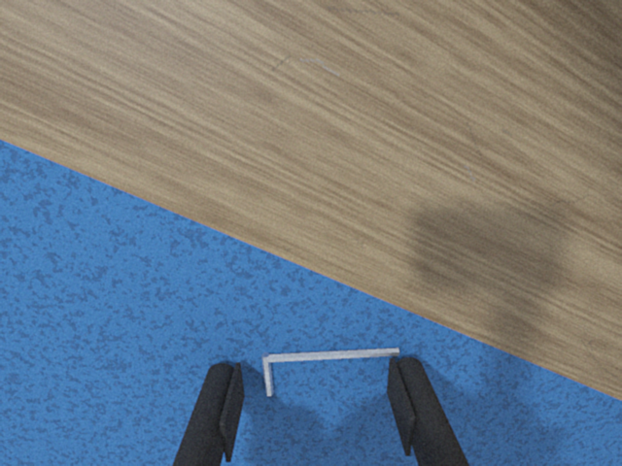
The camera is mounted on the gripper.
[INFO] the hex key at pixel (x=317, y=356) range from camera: 4.8 in
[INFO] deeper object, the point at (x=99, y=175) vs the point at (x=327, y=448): the point at (x=327, y=448)
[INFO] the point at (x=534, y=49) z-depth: 3.5 in
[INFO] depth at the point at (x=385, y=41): 3.4 in
